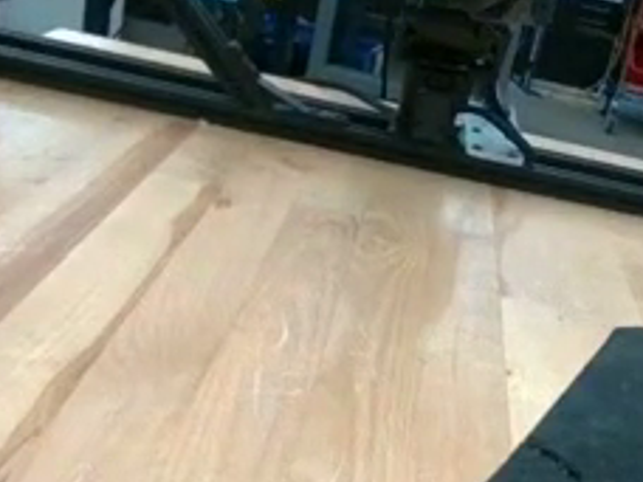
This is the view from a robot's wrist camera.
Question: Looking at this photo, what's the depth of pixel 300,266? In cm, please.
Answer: 54.9 centimeters

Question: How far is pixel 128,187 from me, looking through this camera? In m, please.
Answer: 0.616 meters

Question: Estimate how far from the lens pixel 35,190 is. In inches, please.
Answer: 23.2 inches

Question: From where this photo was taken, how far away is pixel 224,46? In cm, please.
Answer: 74.2 centimeters

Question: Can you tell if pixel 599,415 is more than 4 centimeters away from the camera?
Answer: Yes

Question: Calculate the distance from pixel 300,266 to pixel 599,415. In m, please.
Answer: 0.474 meters

